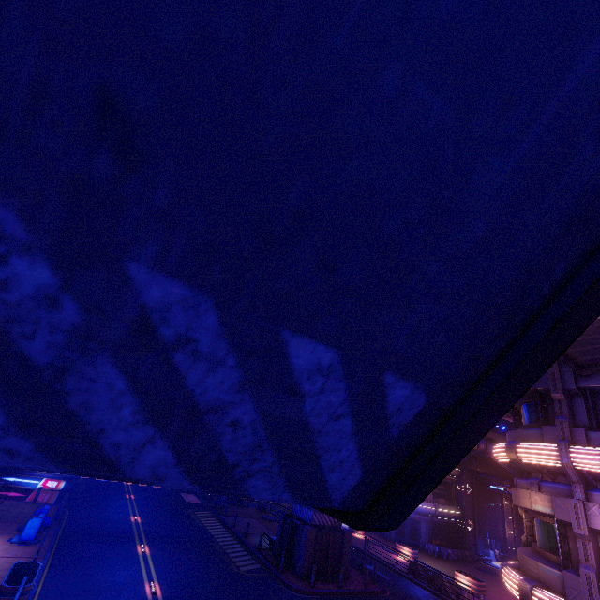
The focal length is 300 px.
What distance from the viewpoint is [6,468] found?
2892cm

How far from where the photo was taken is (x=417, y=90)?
0.67m

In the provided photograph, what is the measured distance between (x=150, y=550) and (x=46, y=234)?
85.5 ft

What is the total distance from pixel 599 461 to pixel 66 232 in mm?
15328

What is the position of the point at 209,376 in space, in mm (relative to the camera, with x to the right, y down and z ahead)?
(-262, 221, 869)

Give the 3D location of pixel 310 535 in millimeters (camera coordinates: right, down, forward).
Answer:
(733, 16026, 20391)

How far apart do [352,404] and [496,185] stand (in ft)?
2.63

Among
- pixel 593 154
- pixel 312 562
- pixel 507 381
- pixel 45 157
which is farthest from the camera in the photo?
pixel 312 562

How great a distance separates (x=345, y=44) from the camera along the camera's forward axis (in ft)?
1.99

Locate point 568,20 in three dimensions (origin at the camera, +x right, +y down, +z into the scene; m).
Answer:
(0.61, -0.64, 0.68)

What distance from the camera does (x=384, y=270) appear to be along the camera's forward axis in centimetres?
85

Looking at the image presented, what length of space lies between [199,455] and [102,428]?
11.9 inches

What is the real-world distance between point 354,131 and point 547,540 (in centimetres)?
1785

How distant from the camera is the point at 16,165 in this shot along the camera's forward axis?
0.57 metres

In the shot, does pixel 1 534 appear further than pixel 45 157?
Yes

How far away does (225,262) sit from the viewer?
74 cm

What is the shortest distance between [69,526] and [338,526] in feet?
60.5

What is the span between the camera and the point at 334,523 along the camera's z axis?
2203 cm

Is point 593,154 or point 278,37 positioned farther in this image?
point 593,154

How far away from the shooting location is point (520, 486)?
13.2m

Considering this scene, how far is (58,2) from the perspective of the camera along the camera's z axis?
49 cm

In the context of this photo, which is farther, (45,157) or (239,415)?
(239,415)

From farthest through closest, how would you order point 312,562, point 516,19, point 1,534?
point 312,562 → point 1,534 → point 516,19
